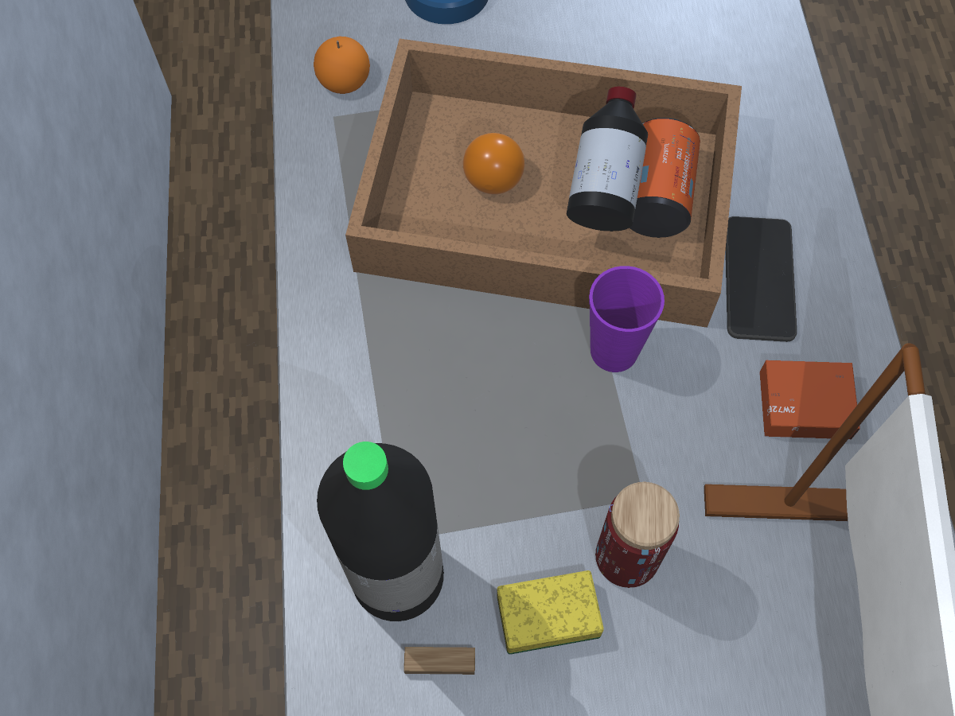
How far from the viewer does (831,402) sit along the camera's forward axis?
3.553 feet

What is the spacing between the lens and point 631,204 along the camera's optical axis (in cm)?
110.7

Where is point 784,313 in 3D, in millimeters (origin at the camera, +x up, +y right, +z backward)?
(47, 320, -1150)

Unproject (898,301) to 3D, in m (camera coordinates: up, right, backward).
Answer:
(0.100, 0.738, -1.930)

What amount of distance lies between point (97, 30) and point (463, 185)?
0.775m

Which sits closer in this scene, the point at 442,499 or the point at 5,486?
the point at 442,499

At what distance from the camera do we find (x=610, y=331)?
1033 millimetres

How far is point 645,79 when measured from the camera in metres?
1.199

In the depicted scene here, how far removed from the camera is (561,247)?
3.913 feet

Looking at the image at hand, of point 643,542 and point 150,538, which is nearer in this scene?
point 643,542

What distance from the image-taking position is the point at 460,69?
4.049 ft

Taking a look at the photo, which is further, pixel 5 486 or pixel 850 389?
pixel 5 486

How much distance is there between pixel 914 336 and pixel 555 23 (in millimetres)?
946

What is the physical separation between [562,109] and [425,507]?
0.611 meters

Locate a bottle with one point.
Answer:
(383, 529)

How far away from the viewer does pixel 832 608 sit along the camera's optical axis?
1026 mm

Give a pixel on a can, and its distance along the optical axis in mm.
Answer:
(667, 178), 1141 mm

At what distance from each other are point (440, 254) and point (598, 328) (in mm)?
184

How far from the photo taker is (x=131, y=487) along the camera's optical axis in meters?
1.631
